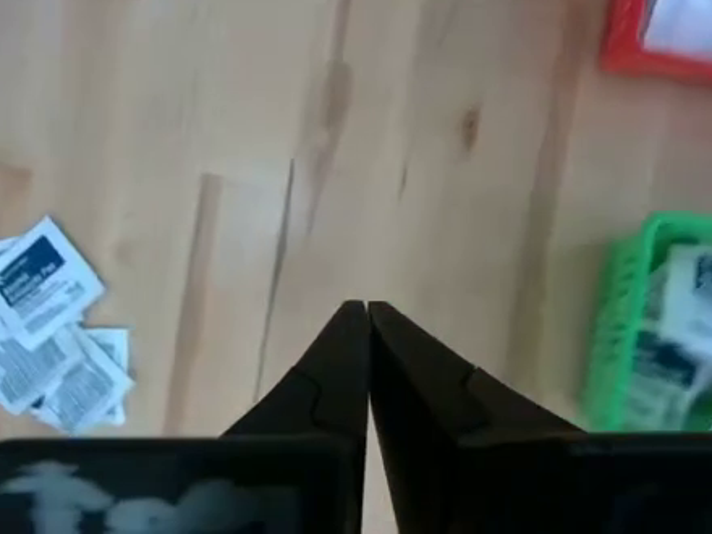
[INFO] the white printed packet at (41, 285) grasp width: 5.2 cm
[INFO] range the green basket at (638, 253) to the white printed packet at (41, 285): 27.6 cm
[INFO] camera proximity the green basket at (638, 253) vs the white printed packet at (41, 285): The green basket
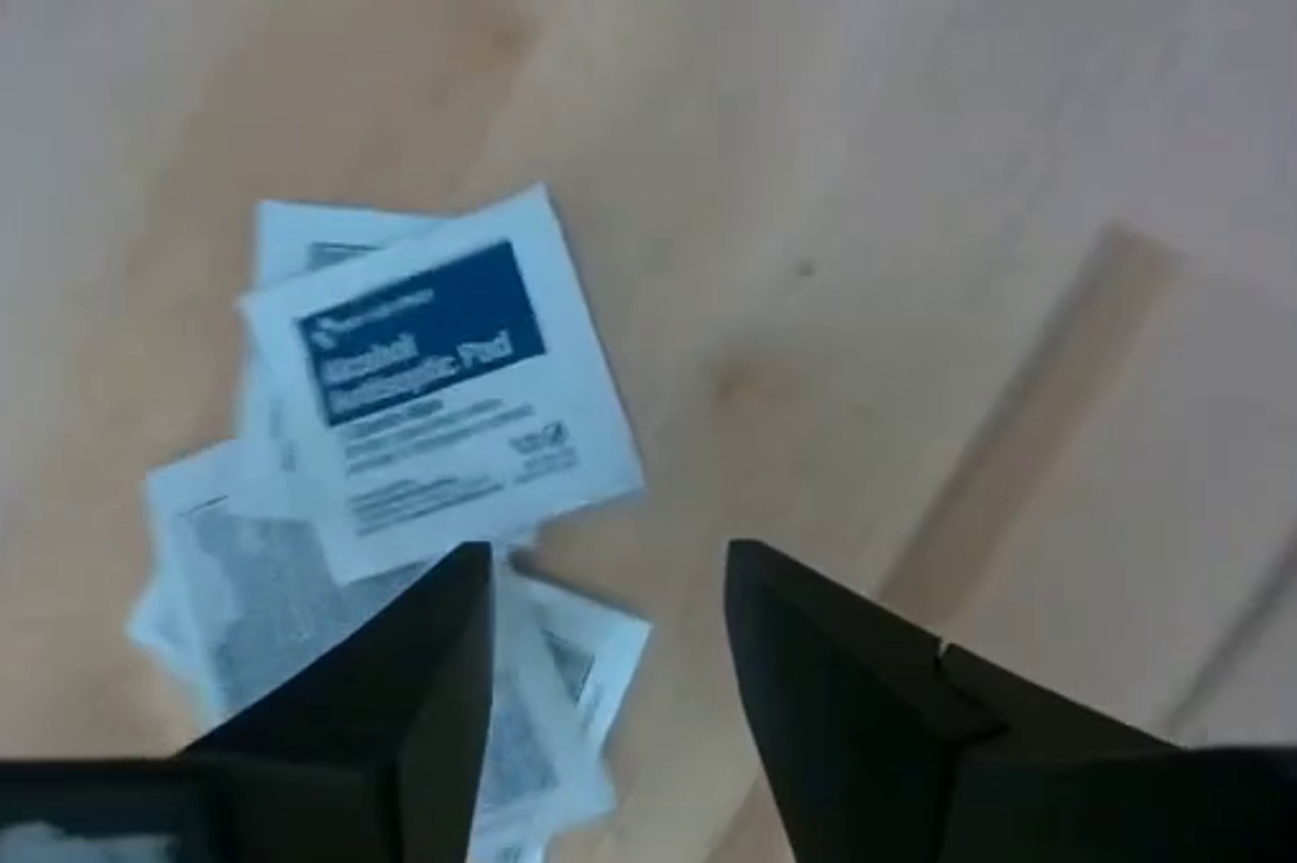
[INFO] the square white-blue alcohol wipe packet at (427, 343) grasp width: 5.1 cm
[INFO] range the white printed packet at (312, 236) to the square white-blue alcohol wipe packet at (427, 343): 2.6 cm
